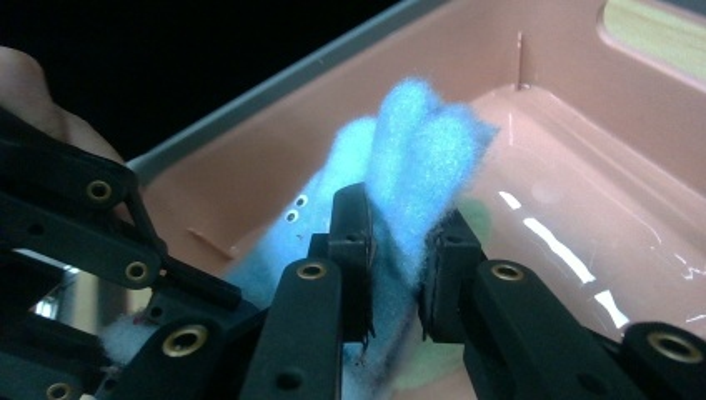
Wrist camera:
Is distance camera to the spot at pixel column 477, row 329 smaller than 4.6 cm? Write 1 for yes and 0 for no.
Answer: 0
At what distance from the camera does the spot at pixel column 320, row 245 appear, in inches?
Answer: approximately 3 in
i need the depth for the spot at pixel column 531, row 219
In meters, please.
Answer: approximately 0.19 m
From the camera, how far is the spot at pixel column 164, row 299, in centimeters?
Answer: approximately 10 cm
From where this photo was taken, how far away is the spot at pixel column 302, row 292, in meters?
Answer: approximately 0.06 m
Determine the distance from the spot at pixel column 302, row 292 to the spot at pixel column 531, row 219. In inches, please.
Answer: approximately 7 in
